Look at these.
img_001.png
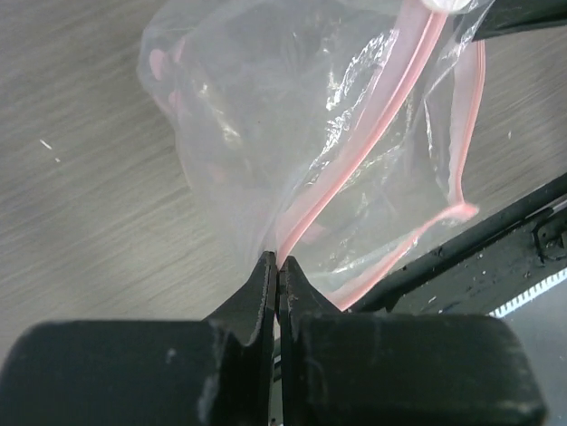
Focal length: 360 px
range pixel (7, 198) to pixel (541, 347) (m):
0.782
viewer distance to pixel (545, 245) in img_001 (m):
0.517
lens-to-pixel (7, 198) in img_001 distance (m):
0.362
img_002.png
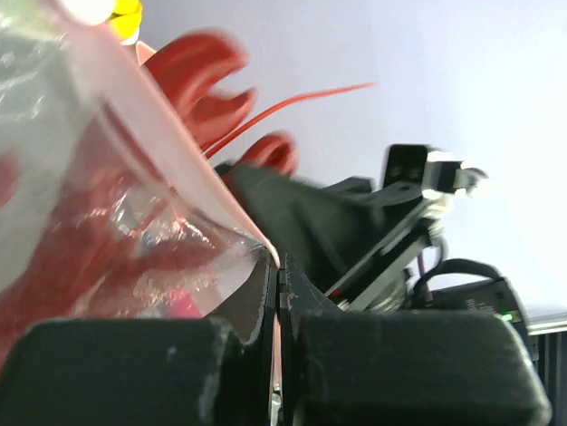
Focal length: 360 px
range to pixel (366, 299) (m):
0.198
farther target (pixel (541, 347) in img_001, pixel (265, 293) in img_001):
pixel (541, 347) in img_001
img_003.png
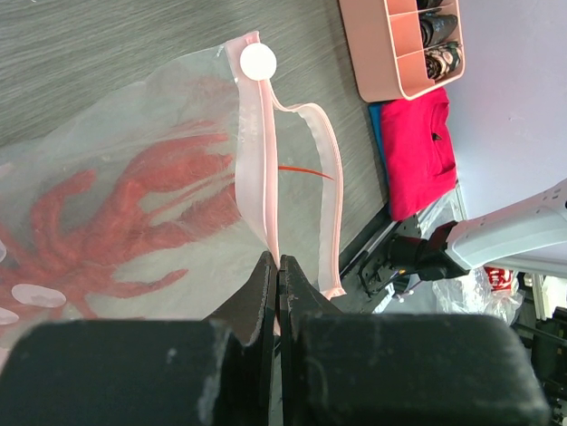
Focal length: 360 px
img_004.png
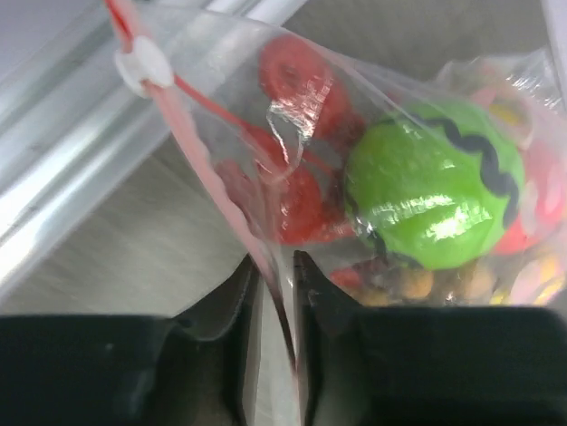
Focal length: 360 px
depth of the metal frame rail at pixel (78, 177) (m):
0.202
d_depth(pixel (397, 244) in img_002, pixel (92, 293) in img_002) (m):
0.046
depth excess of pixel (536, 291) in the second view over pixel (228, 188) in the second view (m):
0.696
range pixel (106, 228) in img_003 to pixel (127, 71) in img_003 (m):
0.157
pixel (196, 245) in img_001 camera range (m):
0.415
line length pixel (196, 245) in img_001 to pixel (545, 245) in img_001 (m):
0.500
